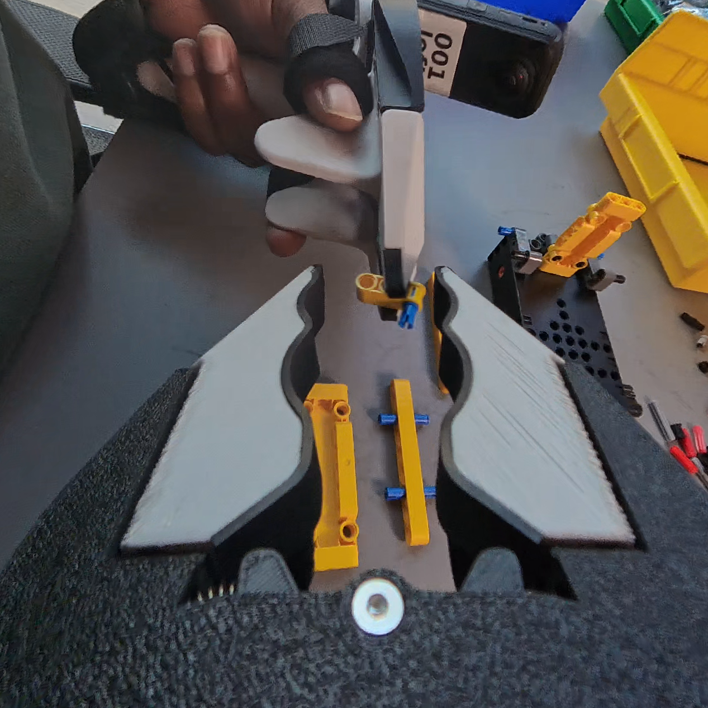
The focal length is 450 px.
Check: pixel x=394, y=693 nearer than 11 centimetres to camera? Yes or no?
Yes

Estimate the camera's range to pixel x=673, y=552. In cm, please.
6.1

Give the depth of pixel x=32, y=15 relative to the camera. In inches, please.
13.5

